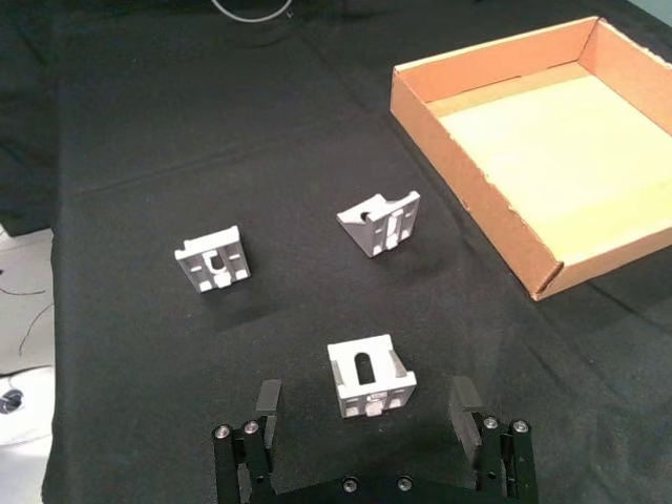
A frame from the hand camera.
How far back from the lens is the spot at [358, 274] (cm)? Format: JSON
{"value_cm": 26.2}

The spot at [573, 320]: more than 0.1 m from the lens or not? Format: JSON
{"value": true}

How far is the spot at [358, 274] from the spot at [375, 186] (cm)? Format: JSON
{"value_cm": 7.6}

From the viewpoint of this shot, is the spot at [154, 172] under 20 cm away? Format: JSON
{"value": false}

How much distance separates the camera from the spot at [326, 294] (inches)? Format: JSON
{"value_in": 10.0}

